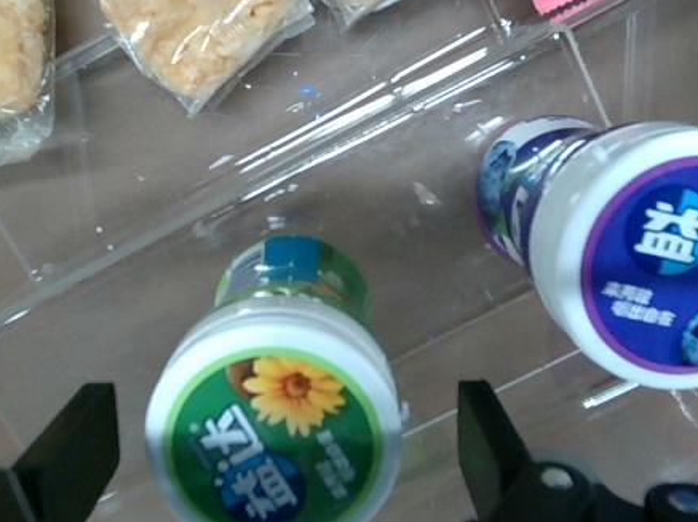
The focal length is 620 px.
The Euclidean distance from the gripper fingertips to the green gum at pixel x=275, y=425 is 3 cm.
